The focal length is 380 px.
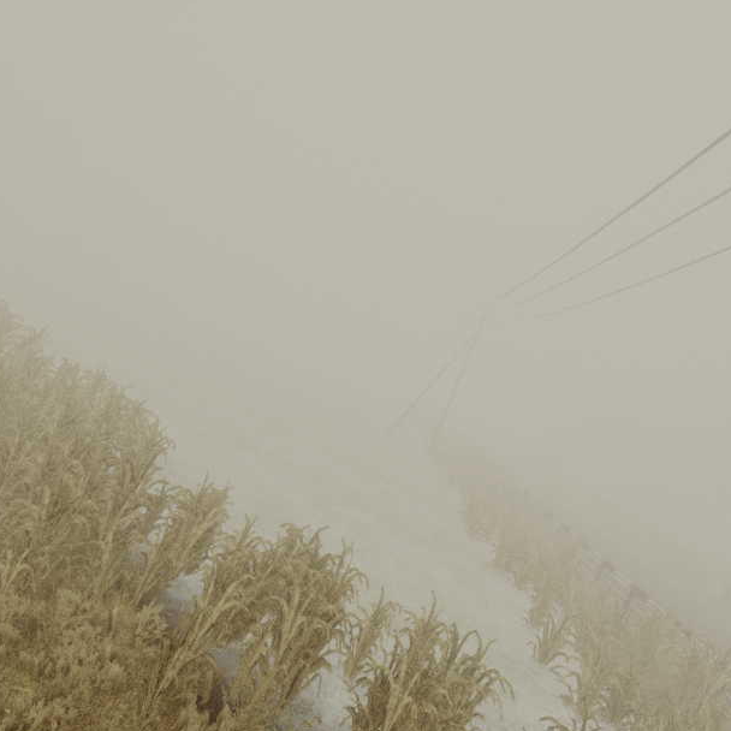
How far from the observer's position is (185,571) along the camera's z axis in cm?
701

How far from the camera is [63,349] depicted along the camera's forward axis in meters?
19.2

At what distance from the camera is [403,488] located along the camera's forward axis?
21.0 m

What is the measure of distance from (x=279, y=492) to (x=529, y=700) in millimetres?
9085

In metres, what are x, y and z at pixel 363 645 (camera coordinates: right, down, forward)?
(-0.03, 4.68, 6.35)

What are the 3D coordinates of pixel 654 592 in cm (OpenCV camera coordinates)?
(1318, 1038, 1724)

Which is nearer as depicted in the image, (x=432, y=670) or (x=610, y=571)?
(x=432, y=670)

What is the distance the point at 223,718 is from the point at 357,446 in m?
21.8

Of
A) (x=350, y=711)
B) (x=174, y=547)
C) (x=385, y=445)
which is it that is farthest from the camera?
(x=385, y=445)

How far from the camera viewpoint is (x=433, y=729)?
5.44m

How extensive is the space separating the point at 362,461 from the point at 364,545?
421 inches

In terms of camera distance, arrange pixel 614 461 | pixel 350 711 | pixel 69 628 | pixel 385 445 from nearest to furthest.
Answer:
pixel 69 628 < pixel 350 711 < pixel 385 445 < pixel 614 461

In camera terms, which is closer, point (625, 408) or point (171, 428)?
point (171, 428)

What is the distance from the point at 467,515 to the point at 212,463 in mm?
11296

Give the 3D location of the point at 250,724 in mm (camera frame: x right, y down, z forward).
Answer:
(-1403, 4401, 4668)

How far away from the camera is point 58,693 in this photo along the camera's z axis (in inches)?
164

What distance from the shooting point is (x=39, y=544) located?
16.7 feet

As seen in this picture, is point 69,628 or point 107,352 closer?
point 69,628

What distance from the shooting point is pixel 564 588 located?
1181cm
